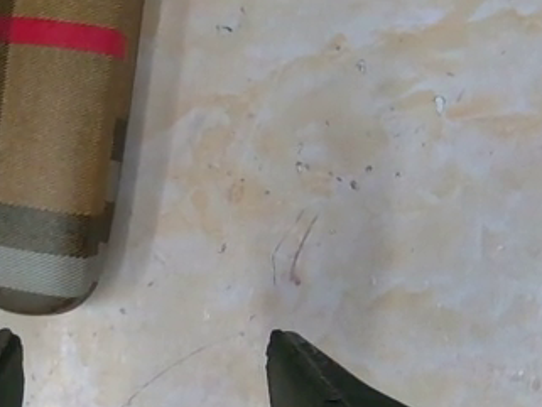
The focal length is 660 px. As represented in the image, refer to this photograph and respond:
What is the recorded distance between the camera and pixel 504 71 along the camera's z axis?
0.238 metres

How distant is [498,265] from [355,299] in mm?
49

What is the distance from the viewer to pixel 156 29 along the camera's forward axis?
26.7 centimetres

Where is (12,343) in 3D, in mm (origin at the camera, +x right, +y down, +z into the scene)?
(-52, 28, 127)

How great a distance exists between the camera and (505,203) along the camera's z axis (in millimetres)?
237

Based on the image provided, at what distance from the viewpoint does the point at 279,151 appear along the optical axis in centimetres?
25.4

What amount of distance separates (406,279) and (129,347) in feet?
0.368

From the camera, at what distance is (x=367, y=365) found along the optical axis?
24.5 centimetres

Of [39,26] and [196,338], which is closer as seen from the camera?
[39,26]

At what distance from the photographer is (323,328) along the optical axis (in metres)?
0.249

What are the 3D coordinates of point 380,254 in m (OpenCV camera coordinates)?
(0.038, 0.018, 0.245)

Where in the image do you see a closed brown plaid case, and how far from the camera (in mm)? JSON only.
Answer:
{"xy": [48, 103], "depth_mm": 235}

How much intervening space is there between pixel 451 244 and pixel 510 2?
0.270 feet

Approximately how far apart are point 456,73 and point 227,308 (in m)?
0.117

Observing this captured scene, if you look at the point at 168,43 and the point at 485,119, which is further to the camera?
the point at 168,43

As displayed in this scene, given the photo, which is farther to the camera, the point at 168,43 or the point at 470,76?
the point at 168,43

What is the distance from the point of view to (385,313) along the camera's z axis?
0.244m

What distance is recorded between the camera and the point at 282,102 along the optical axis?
0.835ft
